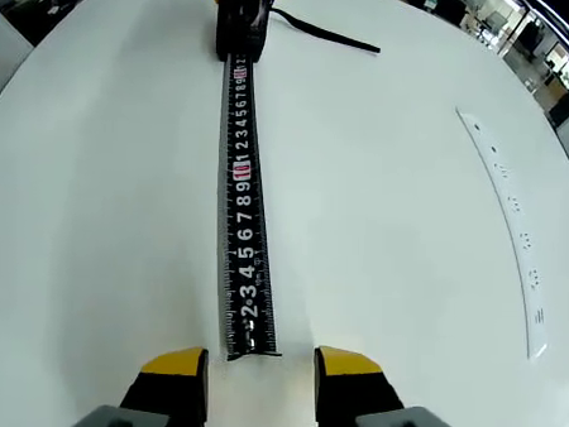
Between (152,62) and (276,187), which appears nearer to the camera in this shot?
(276,187)

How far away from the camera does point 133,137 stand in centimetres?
16.4

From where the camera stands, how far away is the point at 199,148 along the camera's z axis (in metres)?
0.169

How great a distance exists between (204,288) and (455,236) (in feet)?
0.620

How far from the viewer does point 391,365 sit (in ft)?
0.440

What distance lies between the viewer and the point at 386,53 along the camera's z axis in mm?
285

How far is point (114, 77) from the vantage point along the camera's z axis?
18.7 cm

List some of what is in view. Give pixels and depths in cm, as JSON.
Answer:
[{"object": "case", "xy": [243, 13], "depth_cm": 17.5}]

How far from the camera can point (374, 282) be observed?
0.154 metres

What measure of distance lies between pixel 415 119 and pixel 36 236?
0.333 m

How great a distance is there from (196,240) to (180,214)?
0.020m

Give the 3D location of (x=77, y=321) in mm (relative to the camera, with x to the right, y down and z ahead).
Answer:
(-116, 61, 109)

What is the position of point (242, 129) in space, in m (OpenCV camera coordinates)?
(-0.028, -0.056, 0.171)

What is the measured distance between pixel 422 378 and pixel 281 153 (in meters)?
0.181

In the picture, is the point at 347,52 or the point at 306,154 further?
the point at 347,52

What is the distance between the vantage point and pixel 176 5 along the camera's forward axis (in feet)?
0.872

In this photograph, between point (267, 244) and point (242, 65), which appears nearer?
point (267, 244)

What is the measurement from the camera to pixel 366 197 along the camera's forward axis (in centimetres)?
17.8
